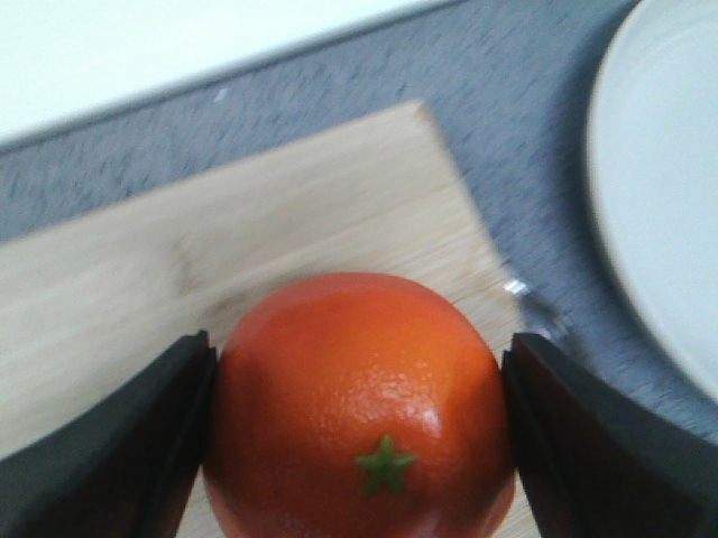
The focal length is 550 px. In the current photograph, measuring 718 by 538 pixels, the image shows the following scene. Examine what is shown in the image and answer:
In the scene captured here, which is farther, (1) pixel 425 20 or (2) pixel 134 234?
(1) pixel 425 20

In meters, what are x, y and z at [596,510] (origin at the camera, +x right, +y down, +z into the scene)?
(0.034, 0.038, 0.080)

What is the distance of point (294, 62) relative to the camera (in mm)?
215

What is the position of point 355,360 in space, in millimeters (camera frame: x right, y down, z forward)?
(-1, 21, 98)

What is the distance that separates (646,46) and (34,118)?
233 millimetres

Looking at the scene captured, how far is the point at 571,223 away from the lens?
8.59 inches

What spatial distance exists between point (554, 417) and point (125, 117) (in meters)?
0.175

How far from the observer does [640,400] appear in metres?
0.203

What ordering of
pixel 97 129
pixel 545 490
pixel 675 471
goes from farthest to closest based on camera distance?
pixel 97 129
pixel 545 490
pixel 675 471

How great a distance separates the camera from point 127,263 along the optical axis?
0.173m

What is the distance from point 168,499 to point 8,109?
152mm

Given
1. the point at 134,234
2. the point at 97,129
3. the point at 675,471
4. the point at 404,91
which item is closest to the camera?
the point at 675,471

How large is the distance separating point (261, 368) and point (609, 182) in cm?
17.3

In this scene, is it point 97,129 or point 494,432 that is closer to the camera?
point 494,432

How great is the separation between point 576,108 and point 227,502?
0.204 meters

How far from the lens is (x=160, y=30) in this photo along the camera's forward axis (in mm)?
207

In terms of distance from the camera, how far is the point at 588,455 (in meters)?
0.081

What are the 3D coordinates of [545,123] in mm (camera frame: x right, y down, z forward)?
(77, -50, 228)

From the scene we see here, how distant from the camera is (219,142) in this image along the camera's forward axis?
201 mm

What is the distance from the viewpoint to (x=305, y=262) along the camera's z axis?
18.2 centimetres

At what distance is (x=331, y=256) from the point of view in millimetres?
184

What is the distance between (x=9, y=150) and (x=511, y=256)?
181 millimetres

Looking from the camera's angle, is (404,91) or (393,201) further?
(404,91)
